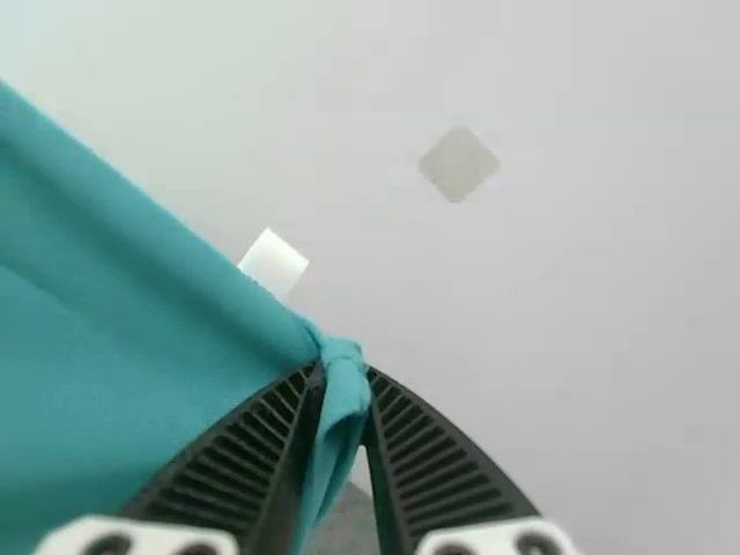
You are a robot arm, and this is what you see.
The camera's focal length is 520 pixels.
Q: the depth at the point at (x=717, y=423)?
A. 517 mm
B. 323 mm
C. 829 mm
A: A. 517 mm
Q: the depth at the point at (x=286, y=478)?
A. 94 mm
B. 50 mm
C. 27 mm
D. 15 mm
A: A. 94 mm
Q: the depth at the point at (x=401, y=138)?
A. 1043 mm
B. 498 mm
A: B. 498 mm
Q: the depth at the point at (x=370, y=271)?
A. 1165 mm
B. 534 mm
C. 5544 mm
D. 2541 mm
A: B. 534 mm
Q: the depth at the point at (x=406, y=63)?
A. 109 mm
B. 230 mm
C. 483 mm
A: C. 483 mm
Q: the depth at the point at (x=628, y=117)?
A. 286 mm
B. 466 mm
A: B. 466 mm
